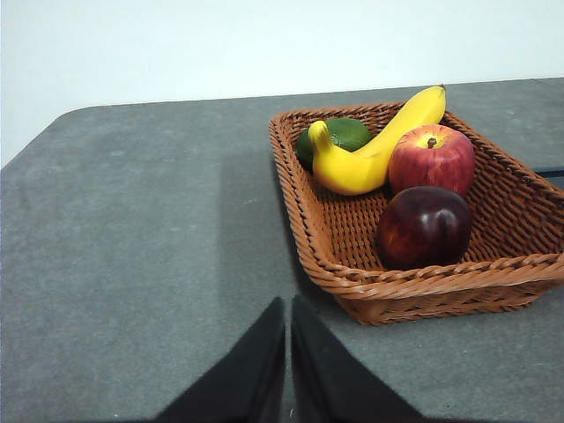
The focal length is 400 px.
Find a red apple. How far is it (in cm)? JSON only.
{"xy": [434, 154], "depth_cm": 32.5}
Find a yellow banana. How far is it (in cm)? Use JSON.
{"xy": [349, 174], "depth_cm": 35.1}
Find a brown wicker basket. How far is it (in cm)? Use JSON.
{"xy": [512, 262], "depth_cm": 23.8}
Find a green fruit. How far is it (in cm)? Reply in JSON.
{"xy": [349, 132], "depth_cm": 40.0}
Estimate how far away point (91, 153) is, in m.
0.52
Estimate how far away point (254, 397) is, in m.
0.07
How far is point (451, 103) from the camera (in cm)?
64.3
